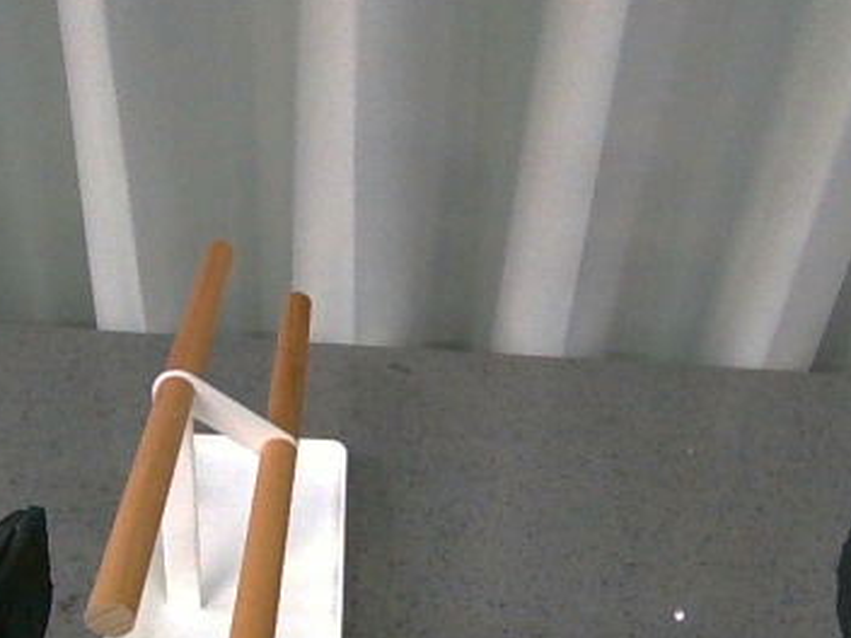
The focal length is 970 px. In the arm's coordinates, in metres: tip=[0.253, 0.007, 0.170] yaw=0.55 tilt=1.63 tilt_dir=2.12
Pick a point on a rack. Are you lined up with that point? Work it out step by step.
Rack: pixel (216, 578)
Going straight down, the gripper lands: below the image
Offset right in the image: about -0.067 m
Offset up in the image: about 0.293 m
Image right, in the arm's axes = (cos(yaw), sin(yaw)) = (cos(0.55), sin(0.55)) = (0.853, 0.523)
Image up, in the arm's axes = (-sin(yaw), cos(yaw)) = (-0.523, 0.853)
Move = offset right * image right + offset up * image up = -0.067 * (0.853, 0.523) + 0.293 * (-0.523, 0.853) = (-0.210, 0.215) m
Target = tip + move = (0.253, 0.007) + (-0.210, 0.215) = (0.043, 0.222) m
Length of the move = sqrt((-0.210)^2 + 0.215^2) = 0.301 m
Lined up (within 0.02 m)? 0.301 >= 0.02, so no
